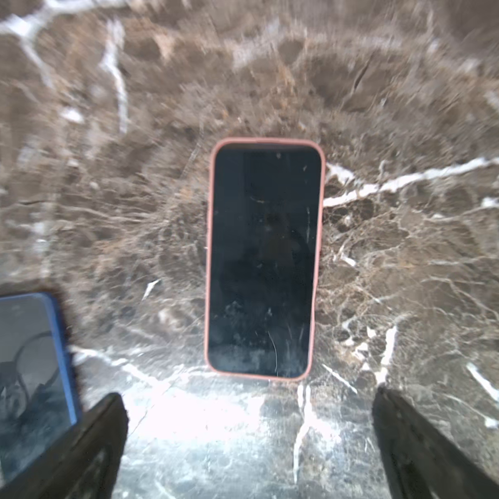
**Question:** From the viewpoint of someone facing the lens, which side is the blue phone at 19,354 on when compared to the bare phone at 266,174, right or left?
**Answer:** right

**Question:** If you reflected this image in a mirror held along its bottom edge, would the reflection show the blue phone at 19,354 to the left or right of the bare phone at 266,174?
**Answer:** left

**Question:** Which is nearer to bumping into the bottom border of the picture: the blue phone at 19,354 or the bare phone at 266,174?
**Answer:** the blue phone

